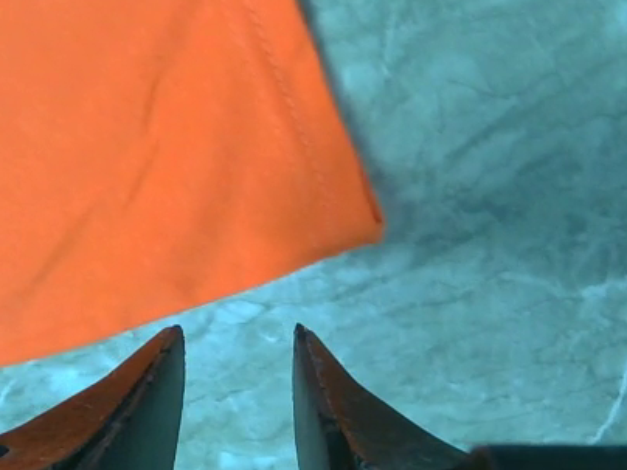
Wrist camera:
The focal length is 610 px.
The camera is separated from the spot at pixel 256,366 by 20.2 centimetres.
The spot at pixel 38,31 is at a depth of 17.2 centimetres.
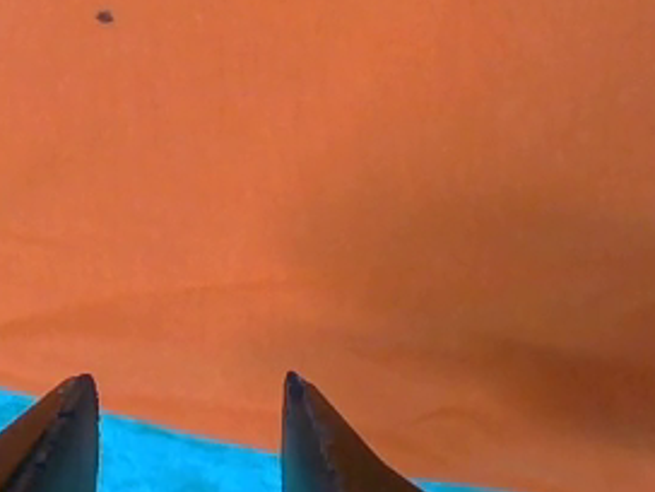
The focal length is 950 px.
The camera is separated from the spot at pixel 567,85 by 16.3 centimetres.
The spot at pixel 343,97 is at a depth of 17.4 centimetres.
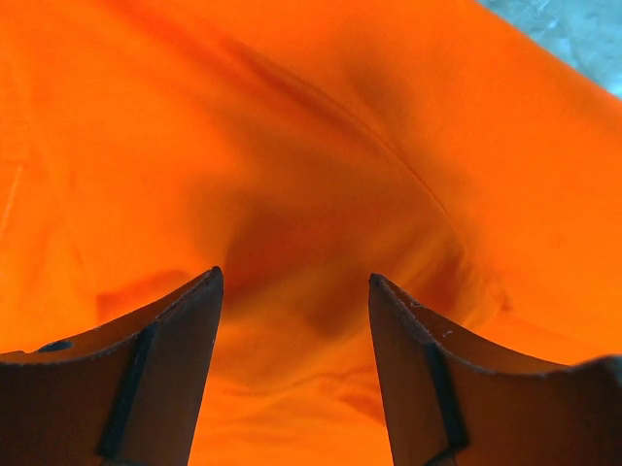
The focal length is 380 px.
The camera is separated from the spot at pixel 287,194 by 14.7 centimetres.
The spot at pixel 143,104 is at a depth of 12.9 centimetres.
